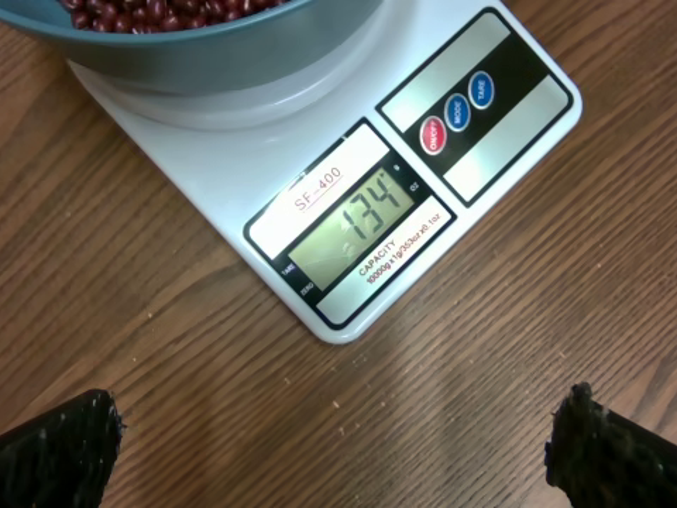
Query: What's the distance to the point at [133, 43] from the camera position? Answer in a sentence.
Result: The camera is separated from the point at [133, 43] by 101 millimeters.
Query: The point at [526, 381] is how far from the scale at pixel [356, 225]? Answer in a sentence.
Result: The distance of the scale at pixel [356, 225] from the point at [526, 381] is about 97 millimeters.
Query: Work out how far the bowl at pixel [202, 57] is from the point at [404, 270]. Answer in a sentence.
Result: The segment joining the bowl at pixel [202, 57] and the point at [404, 270] has a length of 105 millimeters.
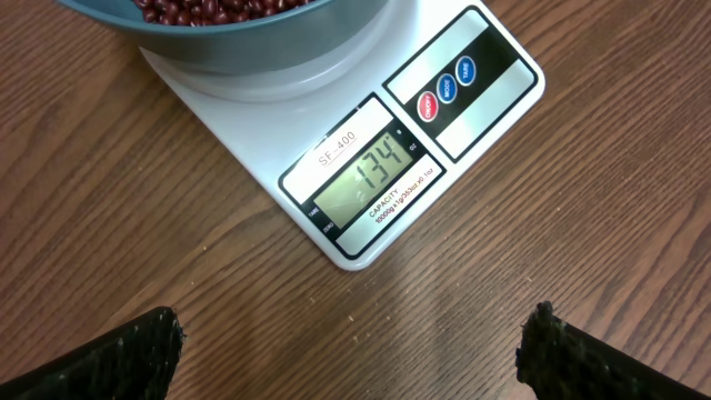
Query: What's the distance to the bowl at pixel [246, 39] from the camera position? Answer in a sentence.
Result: The camera is separated from the bowl at pixel [246, 39] by 109 millimeters.
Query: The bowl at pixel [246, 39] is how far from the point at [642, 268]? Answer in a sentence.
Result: The distance of the point at [642, 268] from the bowl at pixel [246, 39] is about 225 millimeters.
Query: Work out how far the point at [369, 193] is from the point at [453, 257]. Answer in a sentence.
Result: The segment joining the point at [369, 193] and the point at [453, 257] has a length of 59 millimeters.
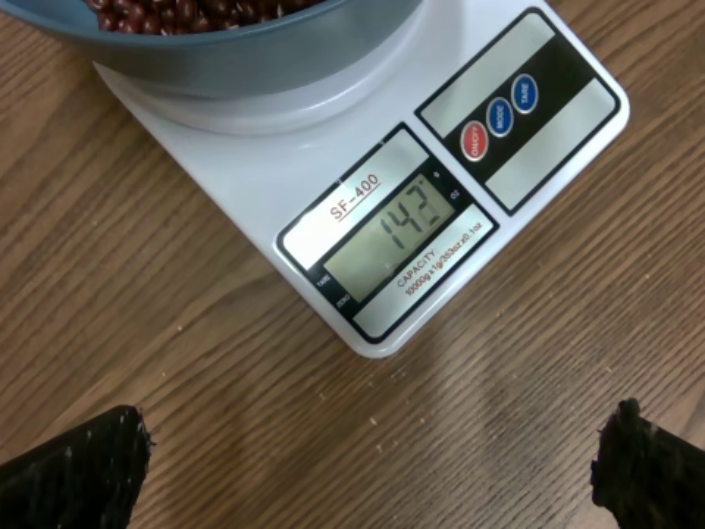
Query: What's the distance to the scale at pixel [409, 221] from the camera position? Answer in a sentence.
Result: The camera is separated from the scale at pixel [409, 221] by 180 millimeters.
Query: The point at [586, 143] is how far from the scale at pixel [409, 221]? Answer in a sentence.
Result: The distance of the scale at pixel [409, 221] from the point at [586, 143] is about 79 millimeters.
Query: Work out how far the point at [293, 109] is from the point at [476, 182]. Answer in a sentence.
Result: The segment joining the point at [293, 109] and the point at [476, 182] has a length of 74 millimeters.
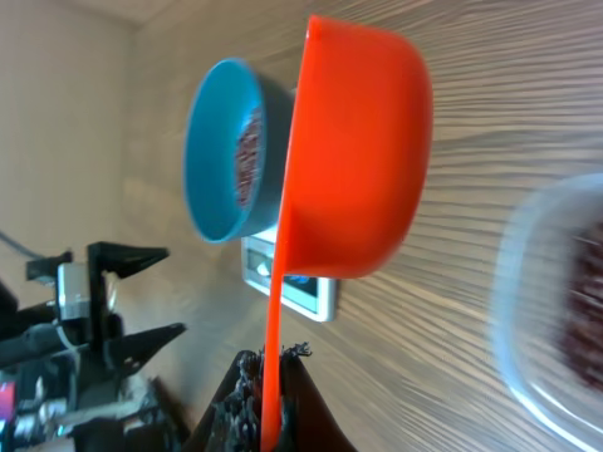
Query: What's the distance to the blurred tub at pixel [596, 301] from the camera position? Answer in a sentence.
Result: The camera is separated from the blurred tub at pixel [596, 301] by 195 millimeters.
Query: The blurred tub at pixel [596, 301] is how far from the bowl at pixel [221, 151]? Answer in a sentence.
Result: The distance of the bowl at pixel [221, 151] from the blurred tub at pixel [596, 301] is about 358 millimeters.
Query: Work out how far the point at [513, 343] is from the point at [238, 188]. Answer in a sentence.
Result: The segment joining the point at [513, 343] and the point at [238, 188] has a length of 296 millimeters.
